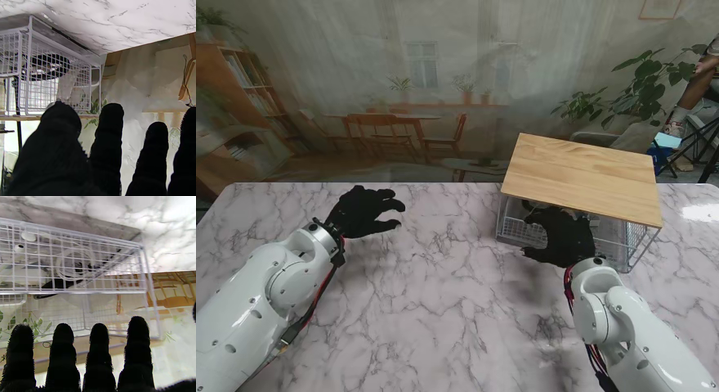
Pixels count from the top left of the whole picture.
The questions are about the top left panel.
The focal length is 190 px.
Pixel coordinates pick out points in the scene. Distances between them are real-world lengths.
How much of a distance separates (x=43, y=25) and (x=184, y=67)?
46.1 cm

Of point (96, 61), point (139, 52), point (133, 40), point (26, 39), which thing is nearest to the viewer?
point (26, 39)

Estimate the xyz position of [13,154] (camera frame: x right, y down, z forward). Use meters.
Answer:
(-0.583, 0.404, 1.525)

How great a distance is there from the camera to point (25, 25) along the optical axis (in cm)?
41.6

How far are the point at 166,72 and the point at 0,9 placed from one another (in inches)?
20.28

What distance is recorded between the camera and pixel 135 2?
0.295 metres

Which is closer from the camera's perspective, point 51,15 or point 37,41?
point 51,15

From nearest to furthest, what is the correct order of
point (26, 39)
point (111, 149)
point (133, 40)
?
point (111, 149), point (26, 39), point (133, 40)

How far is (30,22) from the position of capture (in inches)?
14.57

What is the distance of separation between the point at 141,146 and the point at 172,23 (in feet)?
1.468

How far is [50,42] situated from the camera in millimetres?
419

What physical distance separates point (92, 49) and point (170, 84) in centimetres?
30.4

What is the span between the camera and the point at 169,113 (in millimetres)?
619

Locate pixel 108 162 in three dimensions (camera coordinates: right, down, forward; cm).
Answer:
(0.6, 3.6, 10.9)

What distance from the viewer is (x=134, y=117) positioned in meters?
0.717

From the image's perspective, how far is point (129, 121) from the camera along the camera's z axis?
72.9 cm

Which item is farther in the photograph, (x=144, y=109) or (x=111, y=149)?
(x=144, y=109)

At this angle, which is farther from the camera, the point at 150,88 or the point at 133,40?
the point at 150,88

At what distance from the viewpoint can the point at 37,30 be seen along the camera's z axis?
42.0 cm

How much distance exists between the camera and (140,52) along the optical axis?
798 millimetres

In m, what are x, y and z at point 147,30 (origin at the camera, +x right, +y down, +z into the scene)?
(0.102, -0.138, 0.384)

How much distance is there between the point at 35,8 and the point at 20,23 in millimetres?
75

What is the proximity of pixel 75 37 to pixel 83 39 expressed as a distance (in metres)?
0.019
